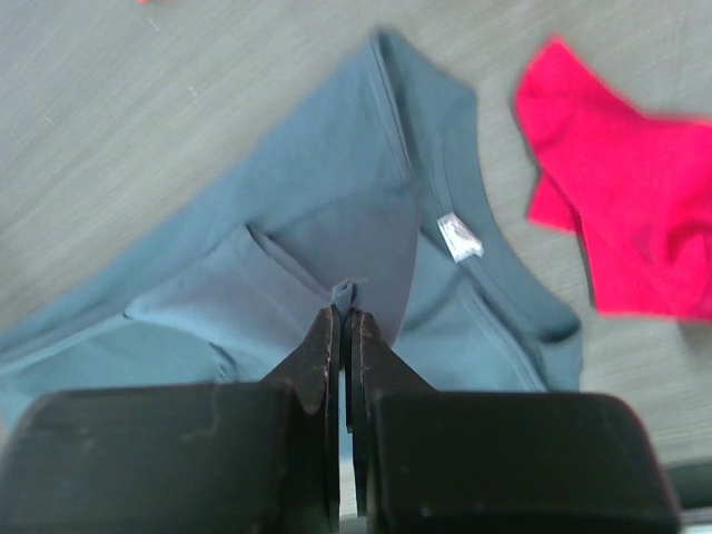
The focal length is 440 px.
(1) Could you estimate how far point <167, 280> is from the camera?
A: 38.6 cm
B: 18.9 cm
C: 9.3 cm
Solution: A: 38.6 cm
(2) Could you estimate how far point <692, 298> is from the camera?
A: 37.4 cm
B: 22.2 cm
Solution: B: 22.2 cm
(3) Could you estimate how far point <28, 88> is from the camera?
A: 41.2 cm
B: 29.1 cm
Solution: A: 41.2 cm
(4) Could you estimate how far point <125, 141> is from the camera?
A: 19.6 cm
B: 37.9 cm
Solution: B: 37.9 cm
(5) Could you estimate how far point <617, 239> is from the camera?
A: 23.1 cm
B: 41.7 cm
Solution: A: 23.1 cm
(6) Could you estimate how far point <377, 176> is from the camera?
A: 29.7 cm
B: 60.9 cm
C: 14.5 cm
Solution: A: 29.7 cm
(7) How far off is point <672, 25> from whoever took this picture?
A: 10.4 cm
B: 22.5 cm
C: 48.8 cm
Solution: B: 22.5 cm
